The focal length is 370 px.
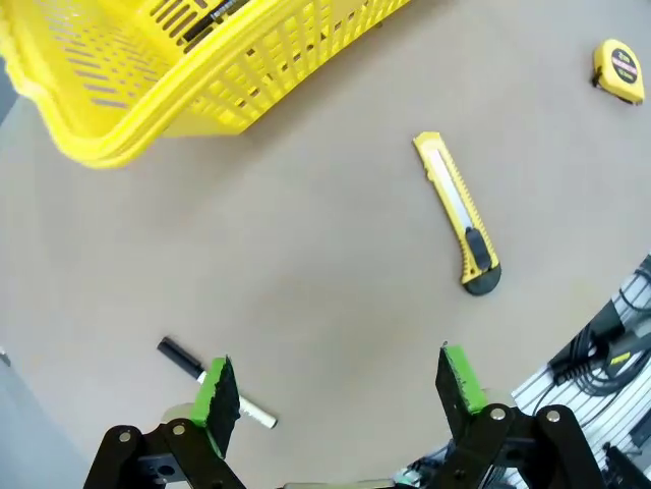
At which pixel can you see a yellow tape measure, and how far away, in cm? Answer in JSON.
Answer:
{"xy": [618, 68], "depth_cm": 24.6}

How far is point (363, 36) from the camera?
11.19 inches

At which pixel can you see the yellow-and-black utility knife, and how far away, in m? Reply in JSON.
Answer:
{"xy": [458, 215], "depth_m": 0.293}

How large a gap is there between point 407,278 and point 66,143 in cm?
26.7

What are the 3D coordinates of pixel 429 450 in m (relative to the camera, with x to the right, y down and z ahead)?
(0.109, 0.209, 0.330)

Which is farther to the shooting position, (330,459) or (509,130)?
(330,459)

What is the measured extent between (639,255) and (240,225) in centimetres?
41.1

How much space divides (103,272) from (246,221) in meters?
0.166

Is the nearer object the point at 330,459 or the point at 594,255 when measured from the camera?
the point at 594,255

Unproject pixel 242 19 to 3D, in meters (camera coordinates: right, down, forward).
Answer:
(-0.029, -0.080, 0.110)

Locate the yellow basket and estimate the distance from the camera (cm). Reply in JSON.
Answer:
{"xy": [153, 93], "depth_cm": 11.5}

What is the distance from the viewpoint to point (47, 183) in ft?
1.054

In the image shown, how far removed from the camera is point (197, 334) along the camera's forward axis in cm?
32.8

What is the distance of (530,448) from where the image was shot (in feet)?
0.271

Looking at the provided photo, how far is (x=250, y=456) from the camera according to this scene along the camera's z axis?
1.126 feet

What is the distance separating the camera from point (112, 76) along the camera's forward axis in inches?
6.84

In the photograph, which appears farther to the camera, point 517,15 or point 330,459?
point 330,459

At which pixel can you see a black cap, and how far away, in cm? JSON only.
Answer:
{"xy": [181, 357], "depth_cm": 32.4}

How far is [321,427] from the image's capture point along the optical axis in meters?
0.333

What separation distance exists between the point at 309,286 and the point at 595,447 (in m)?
0.632

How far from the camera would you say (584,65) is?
0.885 feet
